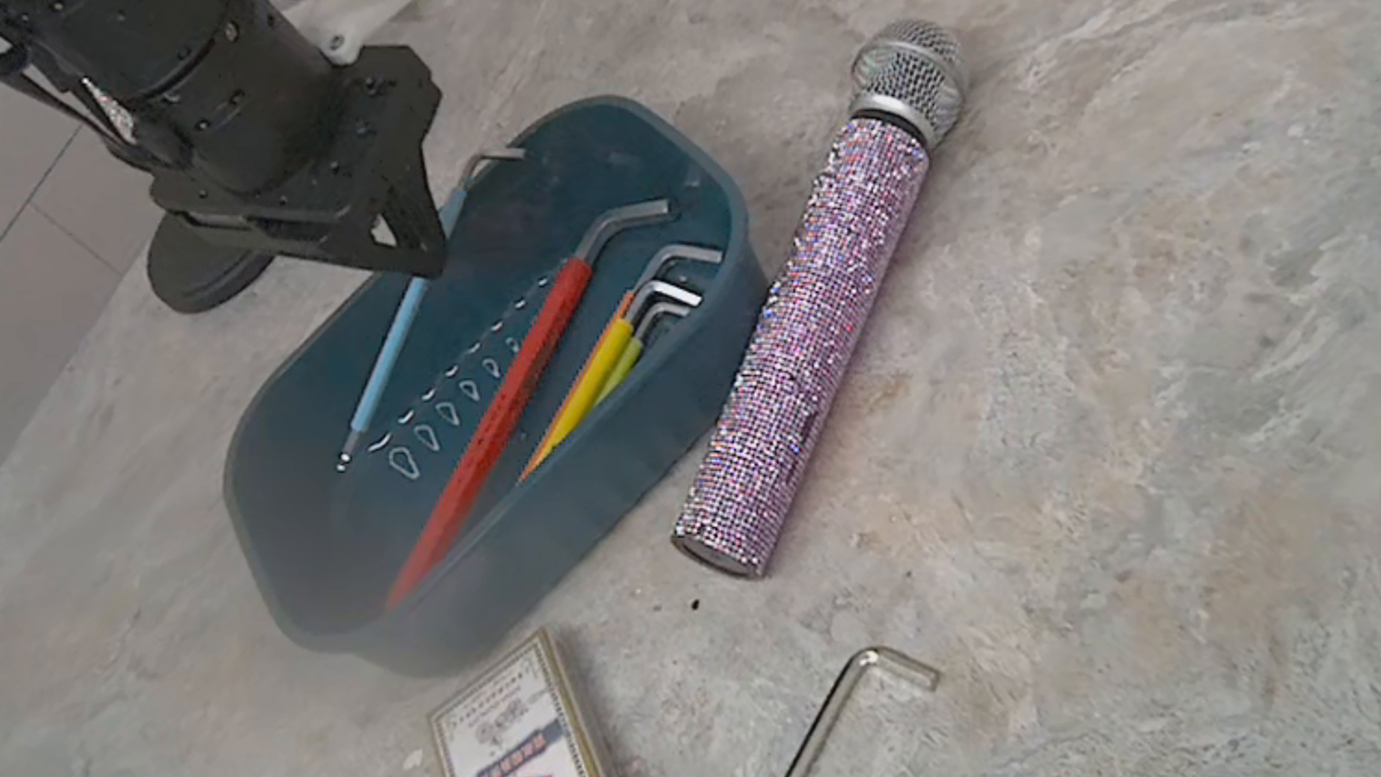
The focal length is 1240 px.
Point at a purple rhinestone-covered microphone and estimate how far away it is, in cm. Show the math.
Pixel: (911, 69)
Endpoints: (723, 568), (932, 24)
Size in the image = sqrt((932 - 723)^2 + (568 - 24)^2) = 583 px
True size: about 23.3 cm
Depth = focal length * true size / size in the image = 1240 * 23.3 / 583 = 49.6 cm
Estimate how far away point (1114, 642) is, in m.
0.40
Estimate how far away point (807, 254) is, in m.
0.50
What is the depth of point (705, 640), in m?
0.47
